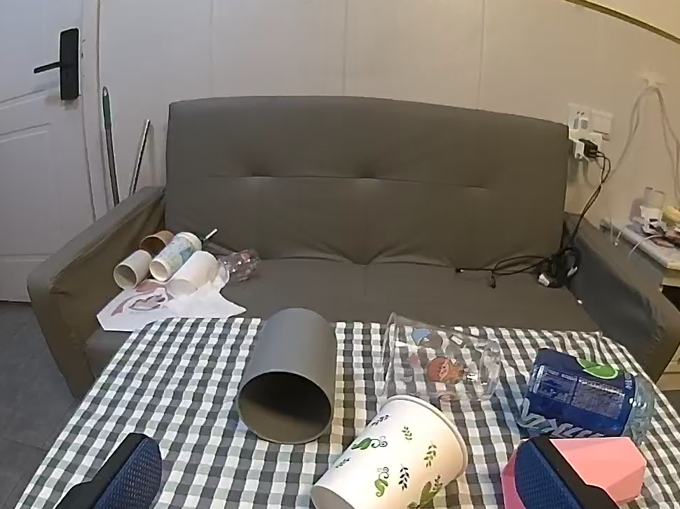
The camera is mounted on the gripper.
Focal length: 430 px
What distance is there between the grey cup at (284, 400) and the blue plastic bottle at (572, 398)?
9.1 in
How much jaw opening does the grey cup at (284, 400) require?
2.6 in
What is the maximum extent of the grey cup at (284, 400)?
4.4 in
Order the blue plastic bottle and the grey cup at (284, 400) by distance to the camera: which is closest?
the blue plastic bottle
